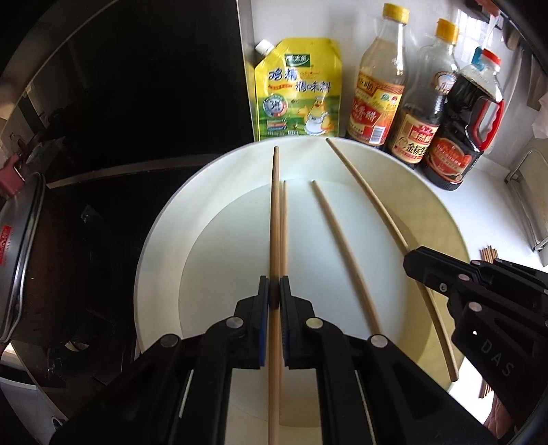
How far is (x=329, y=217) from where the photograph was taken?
21.7 cm

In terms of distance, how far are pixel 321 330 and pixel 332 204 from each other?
0.173m

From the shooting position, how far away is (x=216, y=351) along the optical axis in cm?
6.2

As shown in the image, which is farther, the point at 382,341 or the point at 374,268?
the point at 374,268

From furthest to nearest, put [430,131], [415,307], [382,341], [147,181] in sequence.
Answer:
[147,181]
[430,131]
[415,307]
[382,341]

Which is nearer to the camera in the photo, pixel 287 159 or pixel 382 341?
pixel 382 341

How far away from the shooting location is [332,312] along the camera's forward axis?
0.172 meters

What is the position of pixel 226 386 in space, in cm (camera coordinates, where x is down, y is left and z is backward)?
(4.8, 1.4, -5.0)

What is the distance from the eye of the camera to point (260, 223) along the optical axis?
0.219m

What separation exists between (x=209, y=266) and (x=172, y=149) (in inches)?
8.33

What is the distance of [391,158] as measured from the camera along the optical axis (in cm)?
18.6

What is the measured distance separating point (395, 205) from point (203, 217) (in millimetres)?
216

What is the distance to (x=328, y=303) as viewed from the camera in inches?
6.95

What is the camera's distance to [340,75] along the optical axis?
0.751ft

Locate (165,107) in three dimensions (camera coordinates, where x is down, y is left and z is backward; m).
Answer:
(-0.165, 0.147, -0.222)

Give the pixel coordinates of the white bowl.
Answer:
(164, 240)

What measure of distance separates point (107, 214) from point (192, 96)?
0.233 m

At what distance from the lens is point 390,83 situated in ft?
0.591
